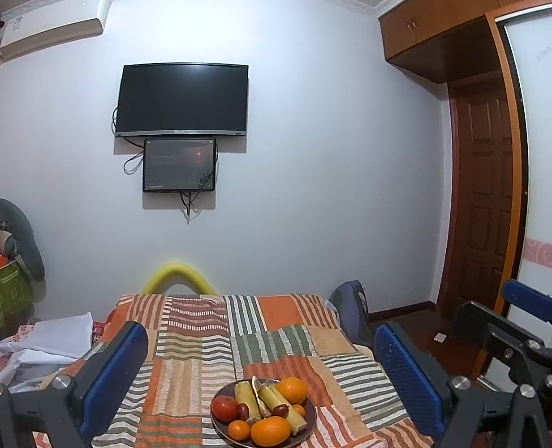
**Question:** Give the pixel coordinates of the striped patchwork-covered bed.
**Answer:** [190, 409]

**Question:** How far does the spot at pixel [316, 421] lie from the point of view of this shot (cm)?
**Answer:** 40.3

**Question:** Say which is more distant from the camera: the spot at pixel [337, 192] or the spot at pixel [243, 389].
**Answer:** spot at pixel [337, 192]

